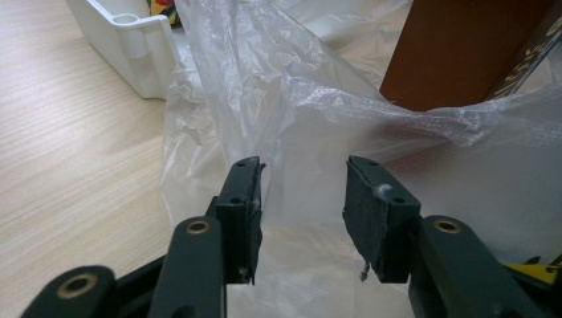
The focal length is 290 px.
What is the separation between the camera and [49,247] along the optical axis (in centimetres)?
17.0

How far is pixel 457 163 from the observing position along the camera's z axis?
0.393 feet

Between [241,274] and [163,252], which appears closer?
[241,274]

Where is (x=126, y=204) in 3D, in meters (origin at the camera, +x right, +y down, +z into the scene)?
(-0.104, 0.030, 0.192)

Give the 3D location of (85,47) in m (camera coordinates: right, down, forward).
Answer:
(-0.216, -0.124, 0.315)

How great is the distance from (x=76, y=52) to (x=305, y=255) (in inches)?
12.63

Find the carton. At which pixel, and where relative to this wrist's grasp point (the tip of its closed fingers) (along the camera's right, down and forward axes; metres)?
(457, 53), offset (0.068, -0.054, 0.011)

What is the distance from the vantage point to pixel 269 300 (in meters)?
0.159

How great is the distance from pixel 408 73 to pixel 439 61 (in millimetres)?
15

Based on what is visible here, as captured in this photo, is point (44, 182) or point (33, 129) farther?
point (33, 129)

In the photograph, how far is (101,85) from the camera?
0.273 metres

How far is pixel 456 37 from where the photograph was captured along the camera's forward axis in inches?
4.81

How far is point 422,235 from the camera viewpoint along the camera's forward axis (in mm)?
65

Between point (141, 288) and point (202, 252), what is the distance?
1.8 cm

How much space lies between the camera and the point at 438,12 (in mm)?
123

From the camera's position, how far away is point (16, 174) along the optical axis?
20.1cm

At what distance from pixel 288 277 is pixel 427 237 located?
0.121 meters
